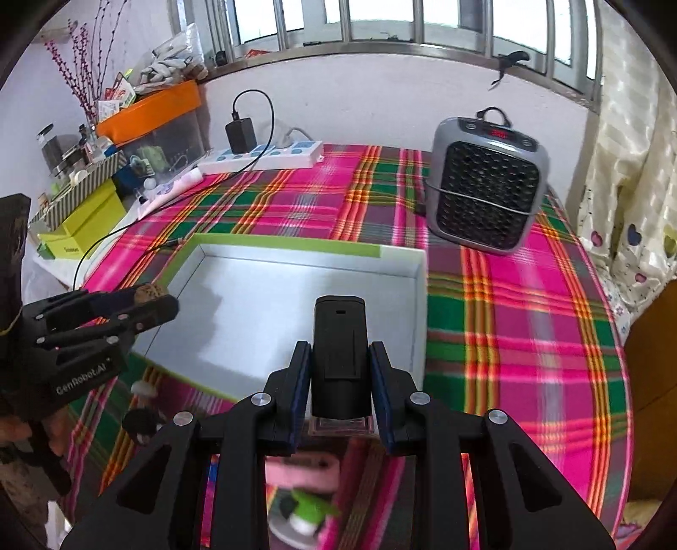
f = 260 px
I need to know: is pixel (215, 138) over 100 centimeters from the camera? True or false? False
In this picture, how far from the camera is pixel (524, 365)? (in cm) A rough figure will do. 17 centimeters
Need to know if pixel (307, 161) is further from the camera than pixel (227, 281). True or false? True
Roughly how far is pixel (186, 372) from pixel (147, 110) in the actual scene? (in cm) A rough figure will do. 51 centimeters
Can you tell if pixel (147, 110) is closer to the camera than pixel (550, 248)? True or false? False
